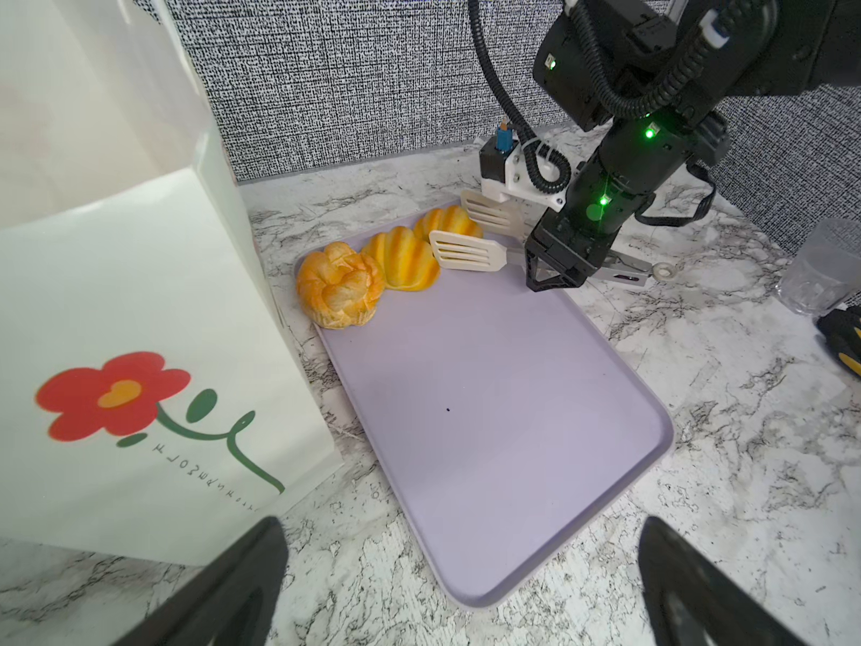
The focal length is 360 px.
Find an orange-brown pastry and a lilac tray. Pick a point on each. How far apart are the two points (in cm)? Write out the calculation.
Orange-brown pastry: pixel (340, 283), depth ≈ 35.2 cm
Lilac tray: pixel (516, 425), depth ≈ 34.4 cm
Difference in the image plane ≈ 21.2 cm
Depth difference = 35.2 - 34.4 = 0.8 cm
Total distance = √(difference in the image plane² + depth difference²) = √(21.2² + 0.8²) = 21.2 cm
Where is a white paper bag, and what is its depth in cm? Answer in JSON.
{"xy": [128, 429], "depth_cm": 13.1}
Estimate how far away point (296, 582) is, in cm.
26.5
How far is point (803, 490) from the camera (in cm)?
35.0
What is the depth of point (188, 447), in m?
0.160
